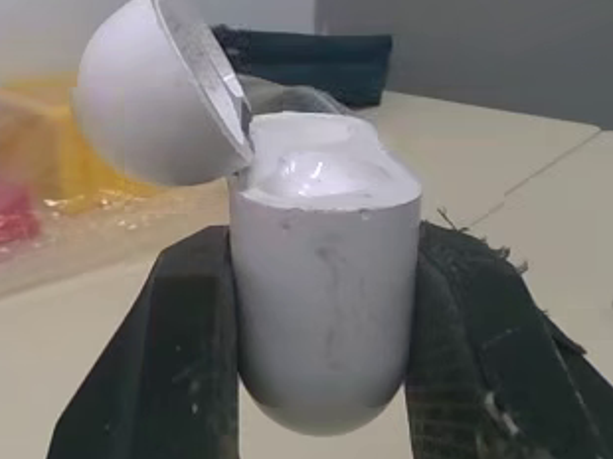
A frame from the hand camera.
Query: For a two-finger grasp, how wide is the lid in centimetres?
Result: about 1.8 cm
Query: Report the depth value at the lid. Answer in centimetres.
Result: about 7.8 cm
